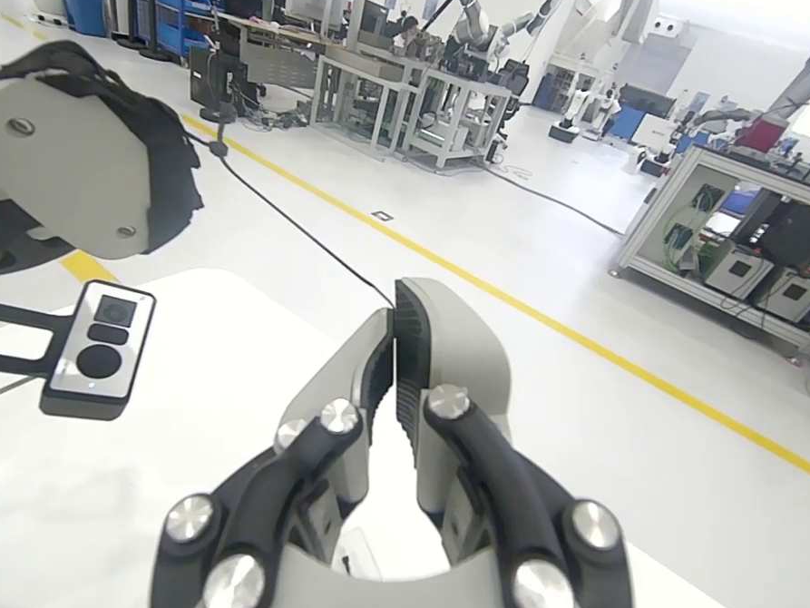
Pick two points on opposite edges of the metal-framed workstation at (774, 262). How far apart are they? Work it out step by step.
True span ≈ 86.3 cm
Endpoints: (749, 324), (807, 183)
Apparent span = sqrt((807 - 749)^2 + (324 - 183)^2) = 152 px
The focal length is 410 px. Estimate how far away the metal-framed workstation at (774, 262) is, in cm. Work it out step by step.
Depth = focal length * true span / apparent span = 410 * 86.3 / 152 = 232.8 cm
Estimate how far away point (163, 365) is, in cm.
43.5
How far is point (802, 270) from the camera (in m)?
2.447
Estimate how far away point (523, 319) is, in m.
2.099
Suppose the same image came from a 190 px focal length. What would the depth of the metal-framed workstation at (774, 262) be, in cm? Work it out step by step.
Depth = focal length * true span / apparent span = 190 * 86.3 / 152 = 107.9 cm
